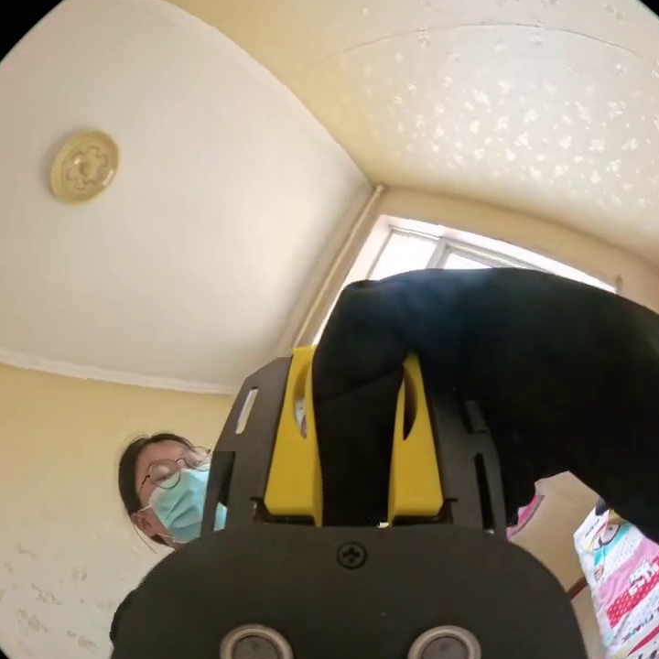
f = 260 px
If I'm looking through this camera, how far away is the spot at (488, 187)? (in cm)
Roughly 134.4 centimeters.
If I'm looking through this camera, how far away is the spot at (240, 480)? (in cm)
Roughly 6.2 centimeters.
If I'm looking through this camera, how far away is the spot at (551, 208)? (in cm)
Roughly 108.3 centimeters.
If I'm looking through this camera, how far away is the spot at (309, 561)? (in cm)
Roughly 3.8 centimeters.
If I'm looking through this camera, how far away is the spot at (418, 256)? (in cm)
Roughly 210.7 centimeters.
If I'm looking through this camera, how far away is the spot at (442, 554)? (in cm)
Roughly 3.6 centimeters.
